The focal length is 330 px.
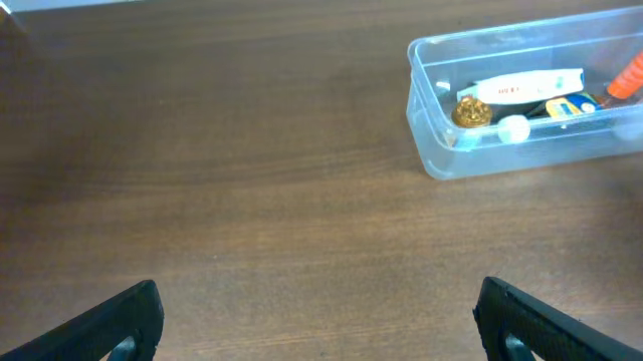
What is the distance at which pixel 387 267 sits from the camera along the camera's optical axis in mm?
324

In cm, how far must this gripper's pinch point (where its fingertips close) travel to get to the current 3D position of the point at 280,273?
24.2

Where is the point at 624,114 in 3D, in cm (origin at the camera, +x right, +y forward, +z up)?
(26.7, 28.5, 5.9)

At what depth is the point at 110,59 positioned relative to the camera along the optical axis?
19.96 inches

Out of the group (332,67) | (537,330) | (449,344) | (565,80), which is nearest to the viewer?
(537,330)

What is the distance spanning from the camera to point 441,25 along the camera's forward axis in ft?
1.66

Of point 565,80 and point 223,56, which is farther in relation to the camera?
point 223,56

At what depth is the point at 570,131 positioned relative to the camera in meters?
0.30

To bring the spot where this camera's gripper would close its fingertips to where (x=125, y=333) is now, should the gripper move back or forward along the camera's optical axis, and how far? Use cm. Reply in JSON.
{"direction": "back", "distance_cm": 1.8}

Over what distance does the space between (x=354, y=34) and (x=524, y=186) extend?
1.071ft

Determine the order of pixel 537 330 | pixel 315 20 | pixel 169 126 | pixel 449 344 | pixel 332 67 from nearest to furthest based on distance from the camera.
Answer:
pixel 537 330 → pixel 449 344 → pixel 169 126 → pixel 332 67 → pixel 315 20

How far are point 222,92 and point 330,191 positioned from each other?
0.721 ft

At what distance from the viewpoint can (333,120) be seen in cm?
42.1

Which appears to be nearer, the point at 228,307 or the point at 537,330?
the point at 537,330

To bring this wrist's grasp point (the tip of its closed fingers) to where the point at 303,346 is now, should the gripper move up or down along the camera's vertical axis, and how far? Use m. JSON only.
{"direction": "down", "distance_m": 0.115}

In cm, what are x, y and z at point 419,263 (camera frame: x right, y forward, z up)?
(9.7, 32.4, -8.2)

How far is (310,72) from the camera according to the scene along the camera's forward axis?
468 mm

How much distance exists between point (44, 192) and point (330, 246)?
35.1cm

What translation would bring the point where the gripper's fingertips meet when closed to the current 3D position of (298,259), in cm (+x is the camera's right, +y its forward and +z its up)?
(-2.3, 23.7, -4.6)

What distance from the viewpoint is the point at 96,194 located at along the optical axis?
0.38 meters

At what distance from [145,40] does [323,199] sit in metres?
0.41

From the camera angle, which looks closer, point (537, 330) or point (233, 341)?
point (537, 330)

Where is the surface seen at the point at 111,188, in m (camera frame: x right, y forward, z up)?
(-0.253, 0.387, -0.008)

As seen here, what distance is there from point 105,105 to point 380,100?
38.3 cm

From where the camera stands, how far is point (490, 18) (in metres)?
0.51

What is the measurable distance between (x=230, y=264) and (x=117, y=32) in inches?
18.42

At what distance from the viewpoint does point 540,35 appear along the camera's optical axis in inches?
14.02
